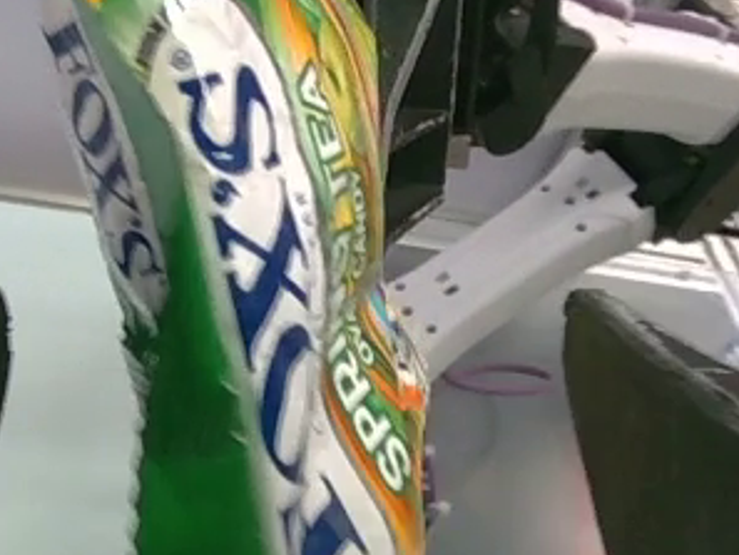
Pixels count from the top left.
**Out of the spot at 103,304 and the spot at 725,357, which is closer in?**
The spot at 103,304.

**Report the depth value at the spot at 476,506. Give it in millimetres.**
Approximately 737 mm.

**Check whether the spot at 461,476 lies at a greater depth than the spot at 665,65. True or false?**
True.

**Determine whether the spot at 620,431 is located at a distance greater than 200 mm from the camera. True or false?**
False.

